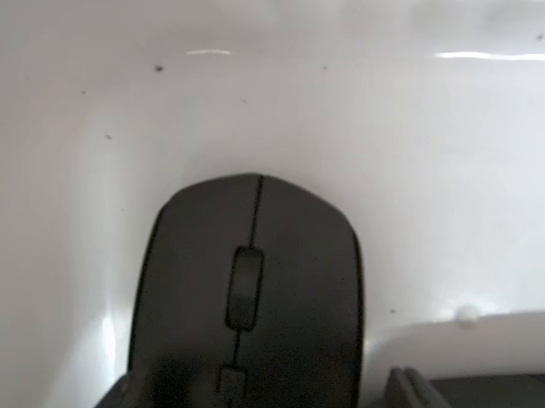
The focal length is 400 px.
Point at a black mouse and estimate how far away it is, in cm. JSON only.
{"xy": [249, 302], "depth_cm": 9.1}
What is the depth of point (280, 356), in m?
0.090
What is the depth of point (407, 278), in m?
0.108
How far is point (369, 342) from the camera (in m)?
0.113
